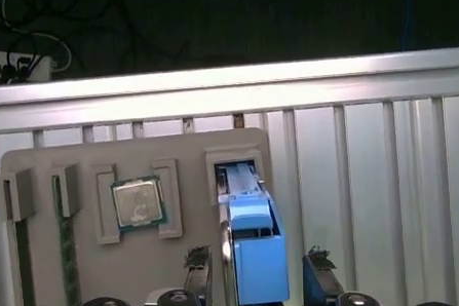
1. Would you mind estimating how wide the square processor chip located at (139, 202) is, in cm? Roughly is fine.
I'd estimate 4 cm.
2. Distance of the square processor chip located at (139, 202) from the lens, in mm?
The depth is 301 mm.
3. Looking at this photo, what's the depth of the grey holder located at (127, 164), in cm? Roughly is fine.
It's 31 cm away.
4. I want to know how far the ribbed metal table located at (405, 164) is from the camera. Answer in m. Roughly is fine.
Estimated at 0.32 m.
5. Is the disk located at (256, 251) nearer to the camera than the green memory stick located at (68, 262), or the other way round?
That would be the disk.
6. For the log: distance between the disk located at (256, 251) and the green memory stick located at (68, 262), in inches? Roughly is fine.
Around 8 in.
